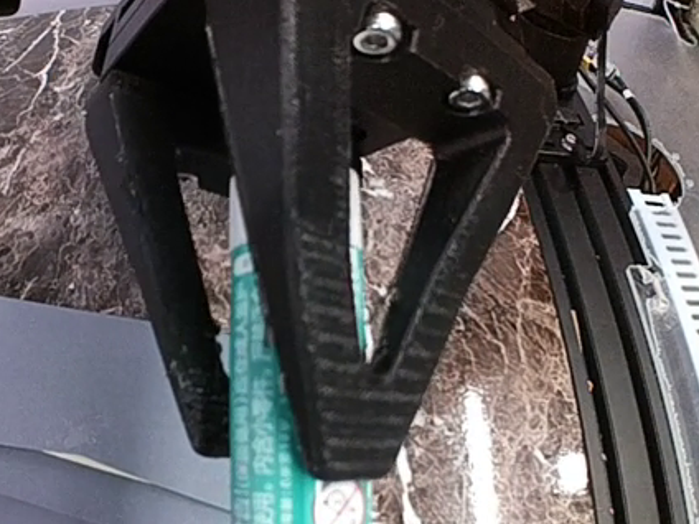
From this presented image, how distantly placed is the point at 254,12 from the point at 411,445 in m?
0.232

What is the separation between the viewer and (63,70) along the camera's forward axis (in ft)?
1.432

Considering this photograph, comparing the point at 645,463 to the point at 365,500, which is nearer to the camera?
the point at 365,500

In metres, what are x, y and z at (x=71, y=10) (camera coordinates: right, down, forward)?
(-0.283, -0.270, 0.505)

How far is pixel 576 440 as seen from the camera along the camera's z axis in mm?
269

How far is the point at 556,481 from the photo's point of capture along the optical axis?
25.4cm

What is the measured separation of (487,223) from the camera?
0.093 m

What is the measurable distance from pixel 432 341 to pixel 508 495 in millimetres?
200

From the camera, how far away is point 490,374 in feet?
0.947

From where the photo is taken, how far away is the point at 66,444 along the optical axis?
24.0 cm

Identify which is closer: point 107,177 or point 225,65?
point 225,65

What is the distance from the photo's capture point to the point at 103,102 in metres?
0.105

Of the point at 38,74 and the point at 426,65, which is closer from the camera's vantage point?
the point at 426,65

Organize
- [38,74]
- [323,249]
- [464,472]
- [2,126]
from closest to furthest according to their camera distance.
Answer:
1. [323,249]
2. [464,472]
3. [2,126]
4. [38,74]

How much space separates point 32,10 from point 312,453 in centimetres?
67.0

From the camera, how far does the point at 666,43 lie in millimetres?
546

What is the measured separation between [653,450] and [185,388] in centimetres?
27.3

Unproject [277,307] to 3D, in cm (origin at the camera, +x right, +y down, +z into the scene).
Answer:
(-0.9, 0.6, 7.3)

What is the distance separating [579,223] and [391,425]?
1.051 ft

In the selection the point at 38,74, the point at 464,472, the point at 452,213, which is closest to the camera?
the point at 452,213

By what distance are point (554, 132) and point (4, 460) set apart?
417 millimetres

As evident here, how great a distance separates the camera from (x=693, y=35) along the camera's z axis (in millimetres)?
567

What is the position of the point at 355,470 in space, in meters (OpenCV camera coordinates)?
(0.001, 0.030, 0.077)
